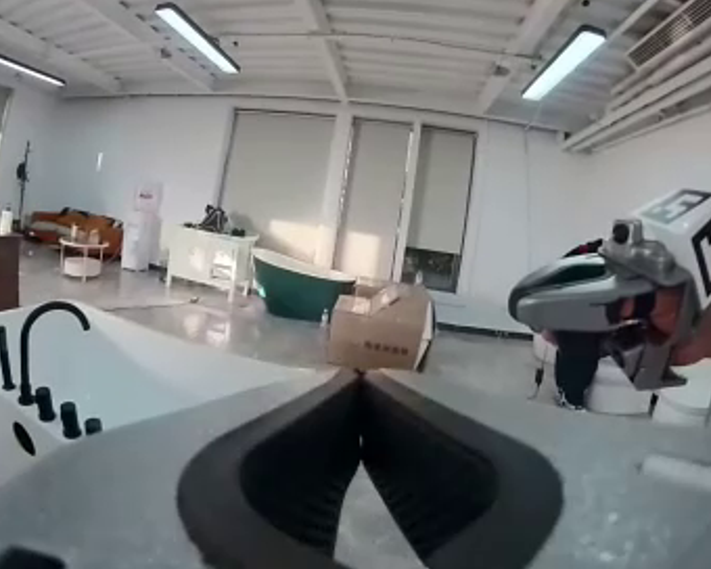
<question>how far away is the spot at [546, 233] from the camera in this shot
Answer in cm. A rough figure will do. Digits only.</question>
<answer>372</answer>
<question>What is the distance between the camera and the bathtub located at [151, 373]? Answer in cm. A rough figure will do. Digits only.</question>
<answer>132</answer>
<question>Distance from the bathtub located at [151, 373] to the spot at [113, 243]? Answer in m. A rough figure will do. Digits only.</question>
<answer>4.19</answer>
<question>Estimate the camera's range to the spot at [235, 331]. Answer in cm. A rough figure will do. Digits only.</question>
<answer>302</answer>
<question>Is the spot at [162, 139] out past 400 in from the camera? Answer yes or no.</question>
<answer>no</answer>
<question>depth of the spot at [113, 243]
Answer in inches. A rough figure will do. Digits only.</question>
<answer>167</answer>
